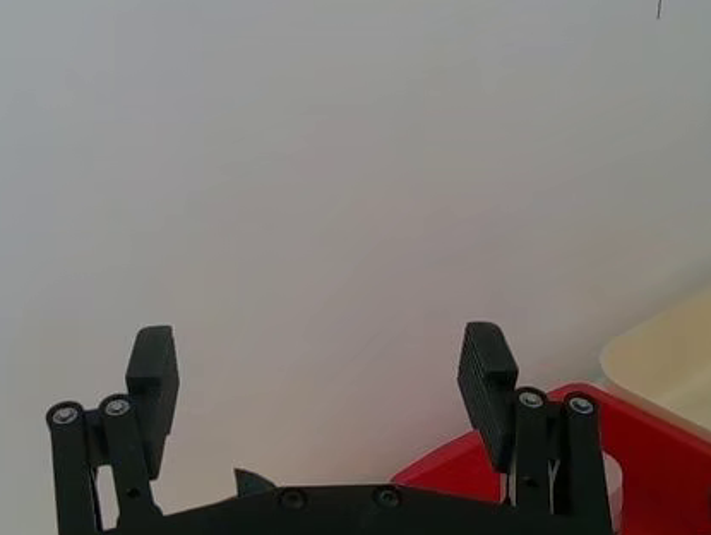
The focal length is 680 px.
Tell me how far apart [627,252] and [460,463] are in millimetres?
290

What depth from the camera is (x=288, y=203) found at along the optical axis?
0.456 m

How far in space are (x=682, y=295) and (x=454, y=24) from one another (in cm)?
38.4

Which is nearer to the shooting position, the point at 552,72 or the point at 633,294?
the point at 552,72

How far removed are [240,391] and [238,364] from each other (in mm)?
21

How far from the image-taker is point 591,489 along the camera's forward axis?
133 mm

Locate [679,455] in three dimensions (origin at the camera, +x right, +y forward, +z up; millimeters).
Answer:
(209, 444, -122)

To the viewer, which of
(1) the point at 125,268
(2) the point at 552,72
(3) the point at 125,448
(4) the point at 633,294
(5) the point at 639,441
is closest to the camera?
(3) the point at 125,448

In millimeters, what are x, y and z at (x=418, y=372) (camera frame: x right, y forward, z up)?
(50, 545, -85)

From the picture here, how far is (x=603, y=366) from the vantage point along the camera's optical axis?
1.711 ft

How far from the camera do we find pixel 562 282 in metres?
0.604

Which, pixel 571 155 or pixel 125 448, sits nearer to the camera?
pixel 125 448

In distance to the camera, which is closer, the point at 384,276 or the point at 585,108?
the point at 384,276

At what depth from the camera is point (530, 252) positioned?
57.6cm

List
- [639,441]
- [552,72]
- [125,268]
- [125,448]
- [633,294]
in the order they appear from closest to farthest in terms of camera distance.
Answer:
1. [125,448]
2. [125,268]
3. [639,441]
4. [552,72]
5. [633,294]

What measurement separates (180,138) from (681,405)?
0.458m

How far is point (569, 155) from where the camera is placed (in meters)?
0.576

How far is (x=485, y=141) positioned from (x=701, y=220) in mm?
288

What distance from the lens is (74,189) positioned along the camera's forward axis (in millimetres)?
387

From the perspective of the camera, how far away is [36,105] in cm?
36.8

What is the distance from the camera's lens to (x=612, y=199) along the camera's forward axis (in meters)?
0.613

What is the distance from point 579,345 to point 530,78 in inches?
9.84

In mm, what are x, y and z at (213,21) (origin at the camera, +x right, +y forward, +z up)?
(-86, 406, 148)
